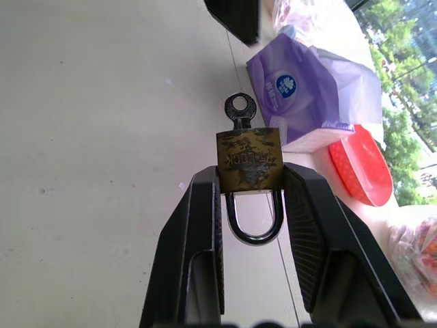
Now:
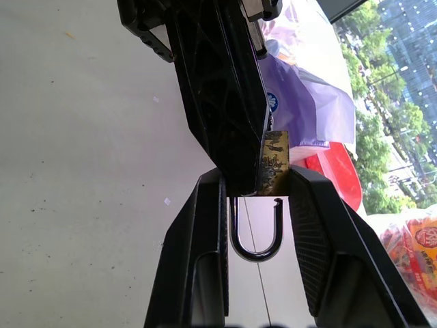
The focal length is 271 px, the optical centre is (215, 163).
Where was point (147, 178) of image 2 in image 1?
[162, 163]
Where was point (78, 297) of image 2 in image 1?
[91, 279]
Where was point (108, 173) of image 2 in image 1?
[122, 156]
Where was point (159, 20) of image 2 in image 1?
moved
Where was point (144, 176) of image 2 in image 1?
[159, 161]
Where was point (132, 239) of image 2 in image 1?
[147, 224]
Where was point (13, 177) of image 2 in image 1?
[27, 156]
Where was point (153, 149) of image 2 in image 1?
[168, 135]
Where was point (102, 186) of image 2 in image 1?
[116, 169]
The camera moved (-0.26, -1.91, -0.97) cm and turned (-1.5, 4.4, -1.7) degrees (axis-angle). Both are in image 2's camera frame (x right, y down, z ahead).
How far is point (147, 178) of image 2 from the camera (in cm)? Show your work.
Match in image 1: (162, 163)
Lens distortion: small
Without the rotation = (162, 163) rotated by (1.5, -4.4, 1.7) degrees = (140, 154)
Parallax in y = 154 − 178 = -24 px
Pixels from centre = 154 − 163 = -9 px
Depth = (focal length × move down − pixels from centre × move ahead) / parallax = (271 × (-1.91) − (-9) × (-0.97)) / (-24) = (-517.61 − 8.73) / (-24) = -526.34 / (-24) = 21.9 cm
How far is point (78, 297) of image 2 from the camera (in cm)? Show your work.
Match in image 1: (91, 279)
Lens distortion: small
Without the rotation = (91, 279) rotated by (1.5, -4.4, 1.7) degrees = (63, 271)
Parallax in y = 271 − 297 = -26 px
Pixels from centre = 271 − 163 = 108 px
Depth = (focal length × move down − pixels from centre × move ahead) / parallax = (271 × (-1.91) − 108 × (-0.97)) / (-26) = (-517.61 − (-104.76)) / (-26) = -412.85 / (-26) = 15.9 cm
